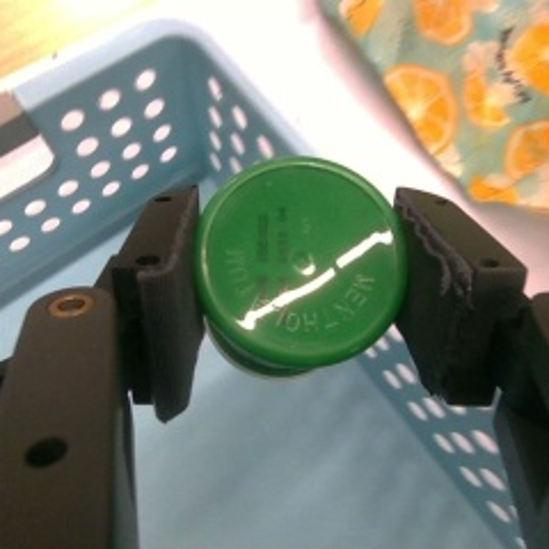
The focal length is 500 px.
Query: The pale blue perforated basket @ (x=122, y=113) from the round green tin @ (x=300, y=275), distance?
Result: about 123 mm
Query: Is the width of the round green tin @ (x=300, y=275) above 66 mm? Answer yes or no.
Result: no
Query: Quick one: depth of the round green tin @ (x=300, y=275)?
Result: about 95 mm
